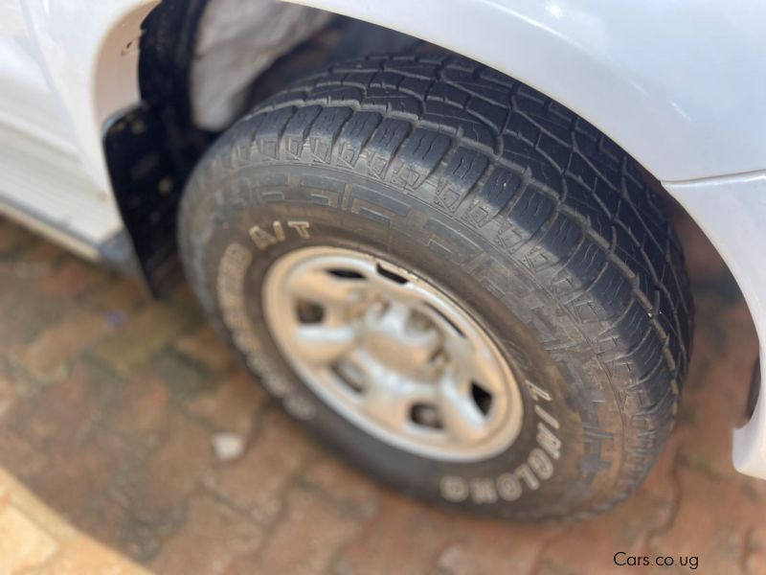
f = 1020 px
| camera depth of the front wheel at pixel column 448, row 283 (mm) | 1380 |
